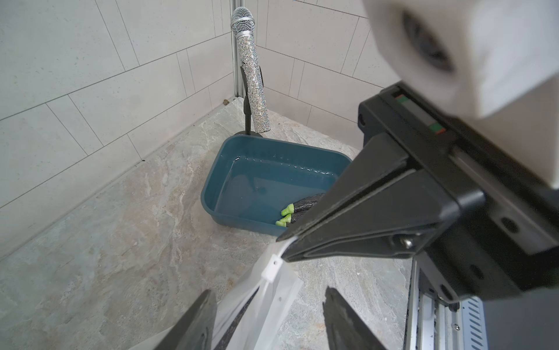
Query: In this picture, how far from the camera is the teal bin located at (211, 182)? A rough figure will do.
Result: 45 cm
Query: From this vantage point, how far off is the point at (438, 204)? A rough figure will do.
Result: 8 cm
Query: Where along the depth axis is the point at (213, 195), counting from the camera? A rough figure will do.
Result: 46 cm
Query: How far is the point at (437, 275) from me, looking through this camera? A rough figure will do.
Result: 11 cm
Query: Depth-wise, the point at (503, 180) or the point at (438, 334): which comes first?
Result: The point at (503, 180)
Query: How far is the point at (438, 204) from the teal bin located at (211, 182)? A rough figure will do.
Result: 42 cm
